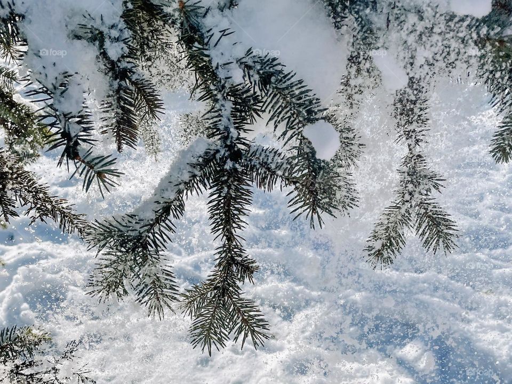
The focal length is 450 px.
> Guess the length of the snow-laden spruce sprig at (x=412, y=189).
24.0 cm.
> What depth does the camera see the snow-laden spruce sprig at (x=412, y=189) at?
57.2 cm.
